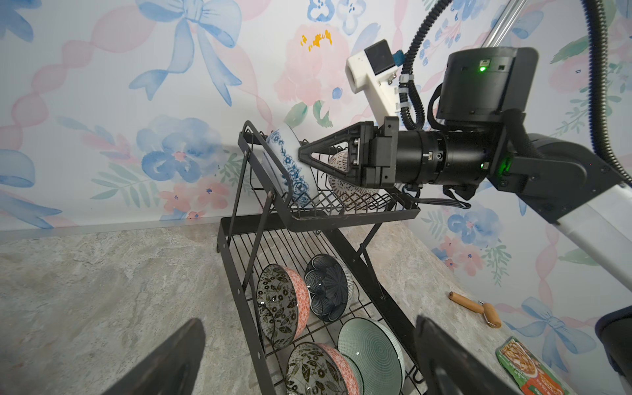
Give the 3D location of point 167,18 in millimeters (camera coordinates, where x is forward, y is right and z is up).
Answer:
(322, -211, 250)

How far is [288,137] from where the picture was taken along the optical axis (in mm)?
284

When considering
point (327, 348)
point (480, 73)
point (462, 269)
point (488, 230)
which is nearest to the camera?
point (480, 73)

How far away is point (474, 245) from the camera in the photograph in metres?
0.75

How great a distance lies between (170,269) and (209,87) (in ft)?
1.04

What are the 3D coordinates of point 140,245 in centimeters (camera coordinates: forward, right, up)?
(41.5, -32.2, -7.8)

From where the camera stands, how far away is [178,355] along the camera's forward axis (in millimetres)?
75

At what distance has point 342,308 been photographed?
38.3cm

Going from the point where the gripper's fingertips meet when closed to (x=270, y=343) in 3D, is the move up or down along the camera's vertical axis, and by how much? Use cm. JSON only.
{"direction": "down", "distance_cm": 16.1}

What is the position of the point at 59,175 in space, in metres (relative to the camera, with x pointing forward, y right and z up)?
(0.362, -0.413, 0.040)

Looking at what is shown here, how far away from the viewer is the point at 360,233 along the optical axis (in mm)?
709

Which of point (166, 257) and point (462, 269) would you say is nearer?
point (166, 257)

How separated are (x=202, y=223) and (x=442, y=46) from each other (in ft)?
2.57

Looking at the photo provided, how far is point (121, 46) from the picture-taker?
0.32m

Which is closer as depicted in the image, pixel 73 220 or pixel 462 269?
pixel 73 220

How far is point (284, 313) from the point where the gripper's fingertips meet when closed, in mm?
307

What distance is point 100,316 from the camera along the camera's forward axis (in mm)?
315

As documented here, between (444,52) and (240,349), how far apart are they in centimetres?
85.4

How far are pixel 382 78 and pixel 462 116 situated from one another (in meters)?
0.09

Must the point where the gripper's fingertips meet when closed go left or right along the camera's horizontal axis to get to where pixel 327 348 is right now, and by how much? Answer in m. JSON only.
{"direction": "right", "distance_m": 0.021}

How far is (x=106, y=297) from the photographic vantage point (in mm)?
335

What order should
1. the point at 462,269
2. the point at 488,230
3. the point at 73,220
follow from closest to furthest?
1. the point at 73,220
2. the point at 488,230
3. the point at 462,269

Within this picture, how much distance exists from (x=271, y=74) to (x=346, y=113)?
23.5cm

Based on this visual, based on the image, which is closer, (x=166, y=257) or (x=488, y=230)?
(x=166, y=257)

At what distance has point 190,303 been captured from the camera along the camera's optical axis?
37.0 centimetres

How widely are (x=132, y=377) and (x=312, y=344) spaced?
0.878 feet

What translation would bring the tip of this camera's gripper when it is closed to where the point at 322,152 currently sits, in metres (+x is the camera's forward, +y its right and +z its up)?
(0.188, 0.014, 0.109)
